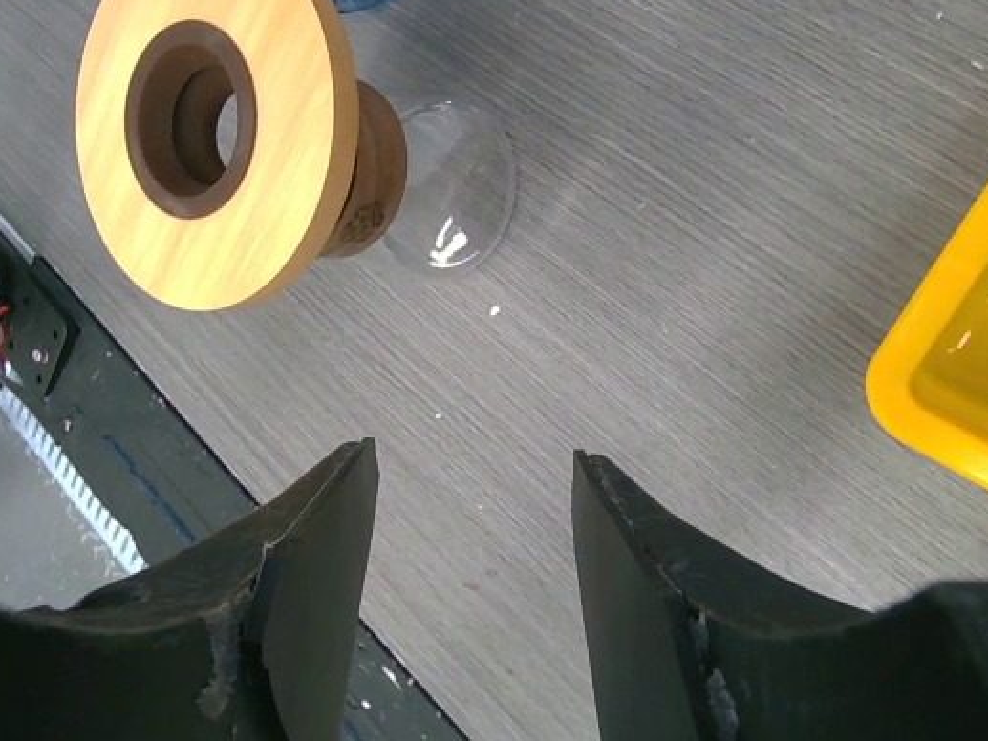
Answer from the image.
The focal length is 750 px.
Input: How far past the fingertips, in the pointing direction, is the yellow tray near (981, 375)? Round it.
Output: 9 cm along the approach axis.
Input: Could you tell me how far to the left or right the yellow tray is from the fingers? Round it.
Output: Around 18 cm right.
